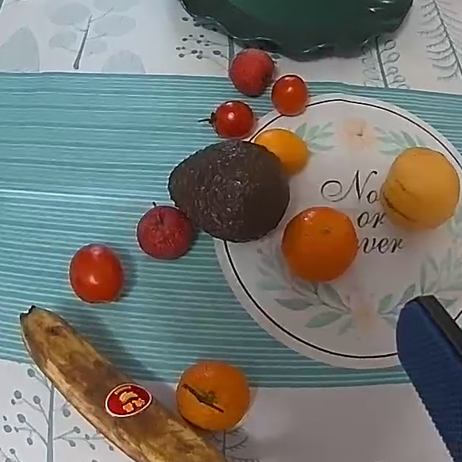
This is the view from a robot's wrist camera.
Left/right direction to push the browned banana at column 135, row 406 to the dark avocado at column 230, row 191: right.
In this shot, the vertical image direction of the dark avocado at column 230, row 191 with respect to the browned banana at column 135, row 406 is up.
